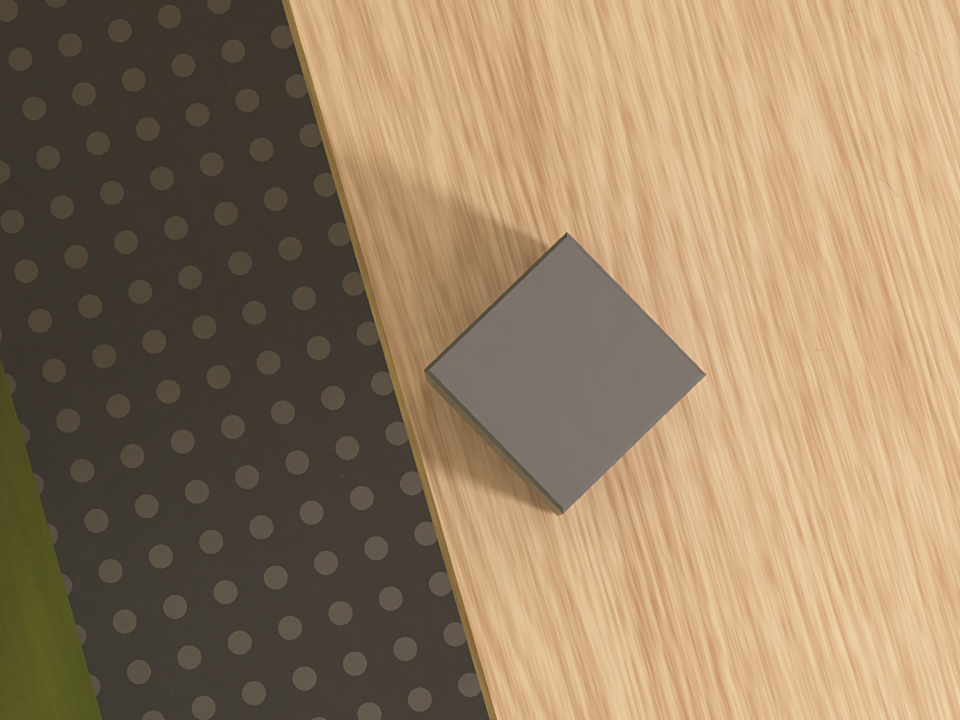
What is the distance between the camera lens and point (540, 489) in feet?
2.362

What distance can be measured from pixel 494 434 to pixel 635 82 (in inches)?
4.64

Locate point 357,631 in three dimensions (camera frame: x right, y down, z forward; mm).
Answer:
(-64, 142, 1483)

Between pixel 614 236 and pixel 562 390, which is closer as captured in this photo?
pixel 562 390

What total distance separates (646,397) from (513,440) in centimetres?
3.6

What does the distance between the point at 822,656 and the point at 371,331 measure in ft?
2.453

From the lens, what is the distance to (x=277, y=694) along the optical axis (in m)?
1.481

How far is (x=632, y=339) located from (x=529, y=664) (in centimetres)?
10.2

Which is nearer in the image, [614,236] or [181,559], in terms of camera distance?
[614,236]

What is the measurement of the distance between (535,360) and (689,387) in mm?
40

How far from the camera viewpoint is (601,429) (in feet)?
2.363

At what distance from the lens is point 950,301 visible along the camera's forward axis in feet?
2.538

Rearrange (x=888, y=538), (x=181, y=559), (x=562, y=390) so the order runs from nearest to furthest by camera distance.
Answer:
(x=562, y=390)
(x=888, y=538)
(x=181, y=559)

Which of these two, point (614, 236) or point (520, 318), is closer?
point (520, 318)

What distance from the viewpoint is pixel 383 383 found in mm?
1492

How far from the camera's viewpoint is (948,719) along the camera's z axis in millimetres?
766

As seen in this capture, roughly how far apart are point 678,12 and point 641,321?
10.4cm

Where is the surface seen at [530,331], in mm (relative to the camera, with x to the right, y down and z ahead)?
(13, -7, 722)

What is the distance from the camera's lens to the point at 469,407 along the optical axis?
0.720 m

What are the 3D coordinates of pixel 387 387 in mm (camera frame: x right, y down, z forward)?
(-49, 14, 1492)

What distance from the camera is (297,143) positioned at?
150.0 centimetres

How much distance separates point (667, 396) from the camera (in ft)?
2.365

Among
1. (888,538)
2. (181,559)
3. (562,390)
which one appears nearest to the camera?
(562,390)
